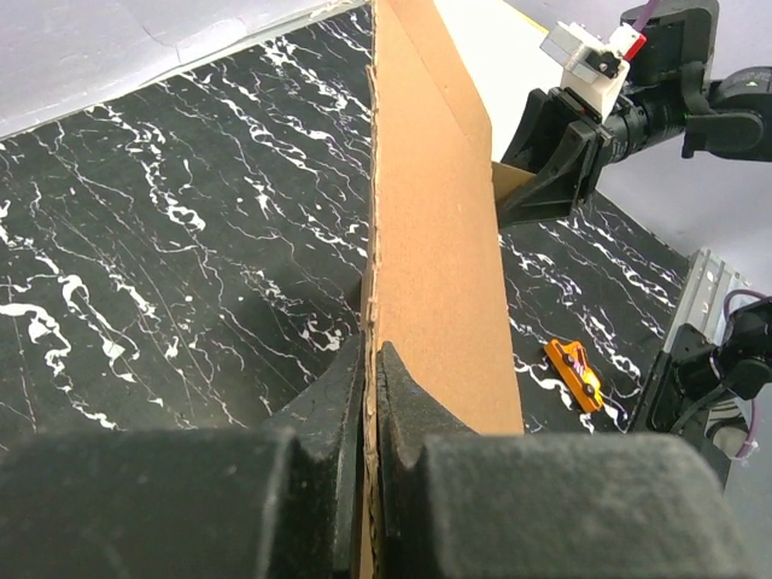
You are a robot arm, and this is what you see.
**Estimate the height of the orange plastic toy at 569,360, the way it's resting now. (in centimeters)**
2.1 cm.

